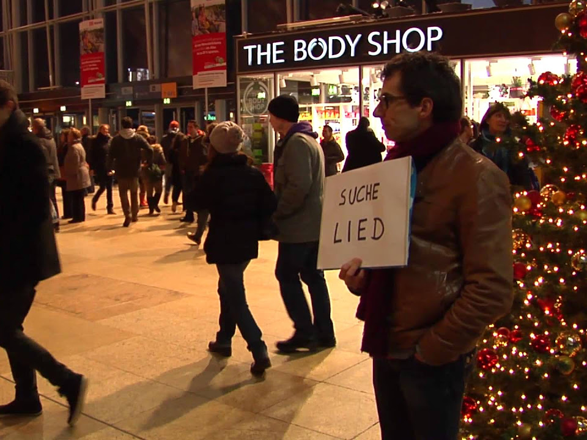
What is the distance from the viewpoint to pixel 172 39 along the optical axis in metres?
24.4

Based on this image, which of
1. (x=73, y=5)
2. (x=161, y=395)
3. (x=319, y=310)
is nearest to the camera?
(x=161, y=395)

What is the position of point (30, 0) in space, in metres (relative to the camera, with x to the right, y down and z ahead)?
(-11.12, -9.27, 29.29)

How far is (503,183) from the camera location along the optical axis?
2100mm

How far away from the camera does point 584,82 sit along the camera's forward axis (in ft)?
10.1

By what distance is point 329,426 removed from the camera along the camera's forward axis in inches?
157

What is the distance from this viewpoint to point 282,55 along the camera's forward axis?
14.7m

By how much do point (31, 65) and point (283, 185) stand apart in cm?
2767

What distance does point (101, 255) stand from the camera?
938 centimetres

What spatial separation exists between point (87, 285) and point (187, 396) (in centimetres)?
359

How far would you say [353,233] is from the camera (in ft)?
7.33

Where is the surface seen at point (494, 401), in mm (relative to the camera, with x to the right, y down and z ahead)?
(902, 813, 3193)

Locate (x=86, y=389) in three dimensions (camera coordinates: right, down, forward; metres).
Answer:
(-1.25, 1.03, 4.21)

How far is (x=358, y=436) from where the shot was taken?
3.86 meters

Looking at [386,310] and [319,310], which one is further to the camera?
[319,310]

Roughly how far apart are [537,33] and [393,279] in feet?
35.5

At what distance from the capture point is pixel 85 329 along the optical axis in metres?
5.93

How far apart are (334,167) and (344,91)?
13.3 ft

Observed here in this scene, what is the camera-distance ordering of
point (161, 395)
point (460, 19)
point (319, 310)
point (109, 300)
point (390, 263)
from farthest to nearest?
point (460, 19) > point (109, 300) > point (319, 310) > point (161, 395) > point (390, 263)

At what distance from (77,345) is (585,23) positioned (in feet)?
13.9

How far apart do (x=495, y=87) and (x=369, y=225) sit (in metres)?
12.1

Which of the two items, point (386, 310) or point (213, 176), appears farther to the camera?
point (213, 176)

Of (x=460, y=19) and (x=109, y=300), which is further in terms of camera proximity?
(x=460, y=19)
